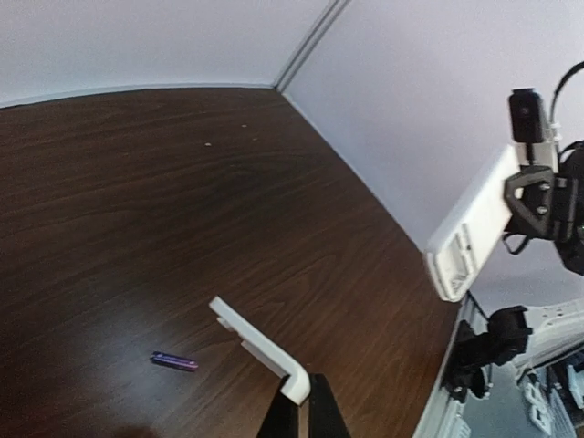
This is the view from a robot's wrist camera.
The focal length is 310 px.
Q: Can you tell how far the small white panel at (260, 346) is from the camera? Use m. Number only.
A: 0.101
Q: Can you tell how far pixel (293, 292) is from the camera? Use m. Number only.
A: 0.389
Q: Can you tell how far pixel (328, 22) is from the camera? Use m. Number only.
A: 0.653
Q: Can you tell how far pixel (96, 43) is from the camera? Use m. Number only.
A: 0.344
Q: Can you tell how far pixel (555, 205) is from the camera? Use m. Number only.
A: 0.216
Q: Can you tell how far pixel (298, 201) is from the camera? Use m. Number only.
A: 0.507
